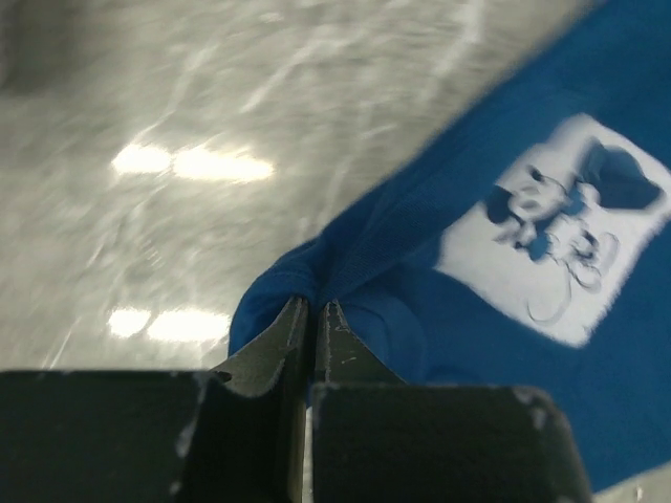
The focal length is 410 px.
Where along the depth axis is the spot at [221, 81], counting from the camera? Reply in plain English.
The range from the camera to the spot at [221, 81] is 27.9 cm.
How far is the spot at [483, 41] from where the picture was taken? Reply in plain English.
The spot at [483, 41] lies at roughly 30.2 cm from the camera.
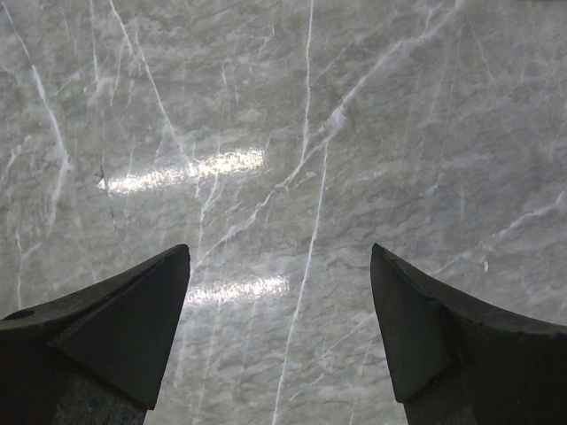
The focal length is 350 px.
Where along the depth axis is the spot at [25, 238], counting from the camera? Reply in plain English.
The range from the camera to the spot at [25, 238] is 35.3 cm.
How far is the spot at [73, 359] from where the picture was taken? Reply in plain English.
The spot at [73, 359] lies at roughly 7.2 cm from the camera.
